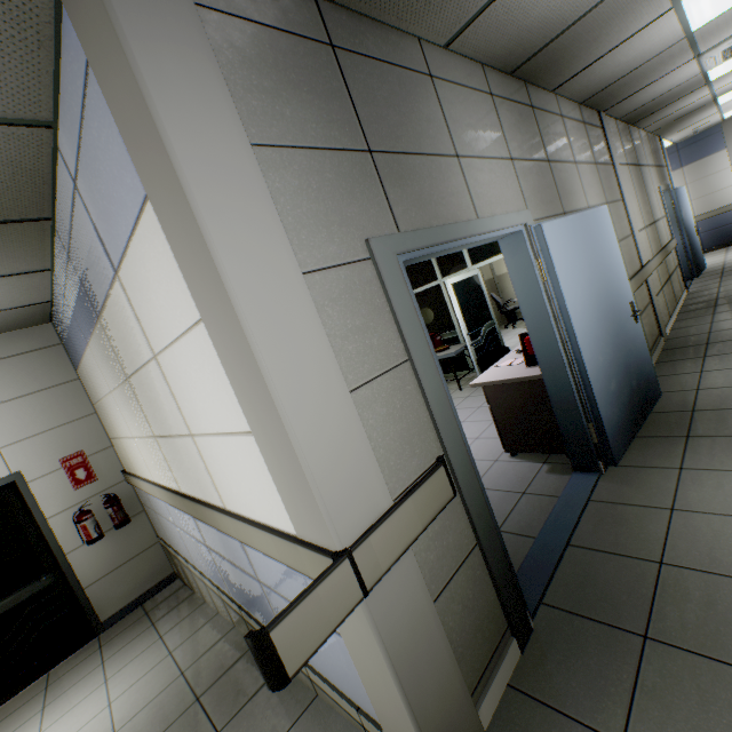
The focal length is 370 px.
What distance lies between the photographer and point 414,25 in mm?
2055

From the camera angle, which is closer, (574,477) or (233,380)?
(233,380)

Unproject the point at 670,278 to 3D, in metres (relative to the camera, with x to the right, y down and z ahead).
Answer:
(5.48, -1.57, 6.59)

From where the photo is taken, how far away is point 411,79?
2070 mm

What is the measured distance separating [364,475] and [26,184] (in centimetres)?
255

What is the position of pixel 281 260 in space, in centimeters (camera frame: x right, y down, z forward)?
(-30, -38, 130)

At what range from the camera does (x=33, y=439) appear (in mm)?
4500

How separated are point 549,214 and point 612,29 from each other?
145 centimetres

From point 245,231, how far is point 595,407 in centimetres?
291

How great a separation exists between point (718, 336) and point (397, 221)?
17.4ft

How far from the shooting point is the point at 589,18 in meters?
2.65

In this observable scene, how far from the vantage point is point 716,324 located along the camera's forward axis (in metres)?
5.19

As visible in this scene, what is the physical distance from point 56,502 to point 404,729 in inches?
199

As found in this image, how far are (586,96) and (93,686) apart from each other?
796 centimetres

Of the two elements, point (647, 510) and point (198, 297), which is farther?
point (647, 510)

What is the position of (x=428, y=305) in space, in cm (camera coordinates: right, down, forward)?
(135, -130, 793)

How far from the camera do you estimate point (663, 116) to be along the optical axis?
6.54 metres

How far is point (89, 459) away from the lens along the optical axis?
4.82m

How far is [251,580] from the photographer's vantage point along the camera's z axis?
242cm

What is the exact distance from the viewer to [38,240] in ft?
8.99

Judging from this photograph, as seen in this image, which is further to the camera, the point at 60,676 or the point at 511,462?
the point at 60,676

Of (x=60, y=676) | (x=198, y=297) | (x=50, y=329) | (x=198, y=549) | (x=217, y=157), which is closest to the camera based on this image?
(x=217, y=157)

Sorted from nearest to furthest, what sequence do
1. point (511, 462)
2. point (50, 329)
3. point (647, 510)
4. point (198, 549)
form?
point (647, 510), point (198, 549), point (511, 462), point (50, 329)
